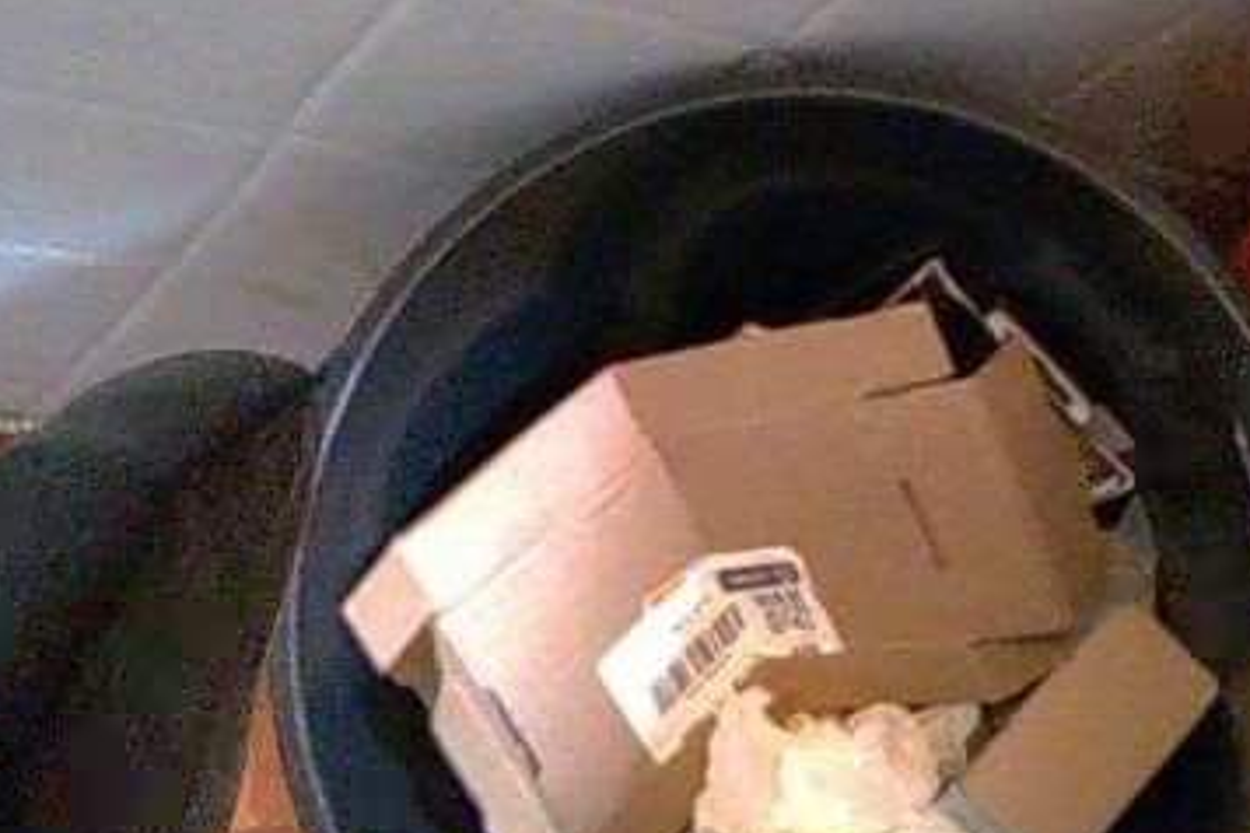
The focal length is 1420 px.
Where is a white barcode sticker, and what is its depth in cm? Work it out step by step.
Position in the image: (737, 610)
Edges: (618, 701), (810, 578)
Apparent size = √((810 − 618)² + (701 − 578)²) = 228 px
Physical size ≈ 6.9 cm
Depth = focal length × physical size ÷ apparent size = 1420 × 6.9 ÷ 228 = 43.0 cm
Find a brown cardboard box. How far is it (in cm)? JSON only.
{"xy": [831, 446], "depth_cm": 41.9}
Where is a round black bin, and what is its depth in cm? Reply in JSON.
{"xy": [667, 190], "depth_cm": 41.8}
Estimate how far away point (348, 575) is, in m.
0.382
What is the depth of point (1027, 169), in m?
0.391
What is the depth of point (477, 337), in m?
0.418
